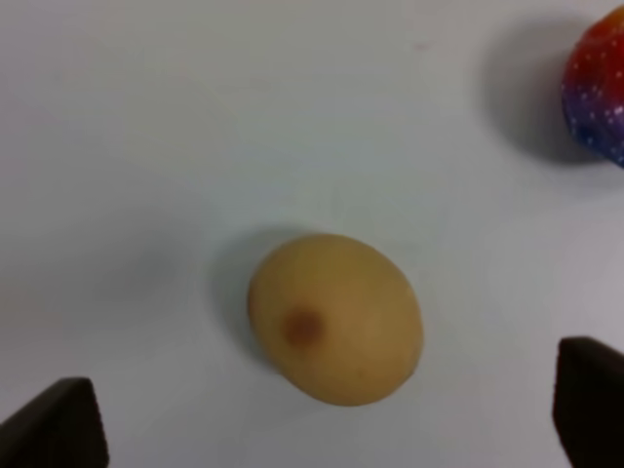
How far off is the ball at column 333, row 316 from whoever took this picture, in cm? ~23.3 cm.
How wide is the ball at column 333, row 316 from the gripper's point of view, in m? ~0.078 m.
